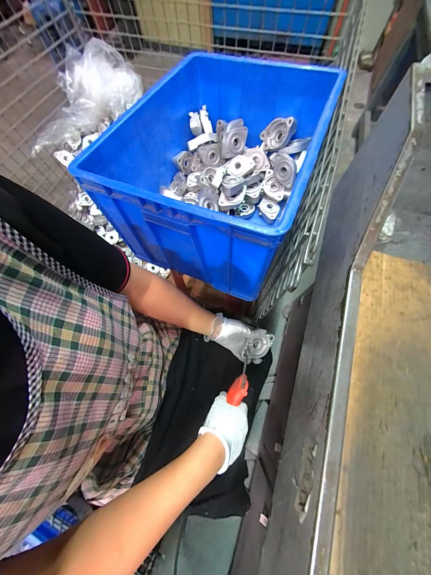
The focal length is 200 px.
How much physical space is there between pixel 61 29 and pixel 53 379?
1.521 meters

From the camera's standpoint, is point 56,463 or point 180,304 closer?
point 56,463

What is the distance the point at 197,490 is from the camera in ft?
0.914

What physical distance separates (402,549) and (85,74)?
1.565 meters

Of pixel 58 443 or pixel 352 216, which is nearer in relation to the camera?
pixel 58 443

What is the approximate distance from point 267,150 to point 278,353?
35.75 inches

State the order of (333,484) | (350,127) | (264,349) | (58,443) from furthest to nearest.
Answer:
(350,127) > (264,349) > (333,484) > (58,443)

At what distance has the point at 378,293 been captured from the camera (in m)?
0.305

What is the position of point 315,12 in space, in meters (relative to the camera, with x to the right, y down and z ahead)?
(0.354, -0.973, 0.710)

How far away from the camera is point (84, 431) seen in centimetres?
21.2

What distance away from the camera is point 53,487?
0.187 metres

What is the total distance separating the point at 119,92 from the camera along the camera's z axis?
3.036ft

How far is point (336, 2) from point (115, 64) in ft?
2.934

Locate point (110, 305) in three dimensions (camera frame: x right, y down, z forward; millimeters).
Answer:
(-140, 24, 266)

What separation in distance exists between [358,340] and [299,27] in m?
1.156

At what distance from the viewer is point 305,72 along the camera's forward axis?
496 millimetres

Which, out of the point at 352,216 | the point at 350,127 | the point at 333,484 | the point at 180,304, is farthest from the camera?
the point at 350,127

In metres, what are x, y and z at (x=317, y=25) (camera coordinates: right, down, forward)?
(0.379, -0.968, 0.742)

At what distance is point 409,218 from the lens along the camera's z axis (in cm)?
52.1

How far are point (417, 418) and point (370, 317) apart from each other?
0.126m

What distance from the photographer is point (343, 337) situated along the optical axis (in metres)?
0.262

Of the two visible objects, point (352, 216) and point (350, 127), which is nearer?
point (352, 216)

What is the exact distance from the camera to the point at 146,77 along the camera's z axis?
3.197 feet
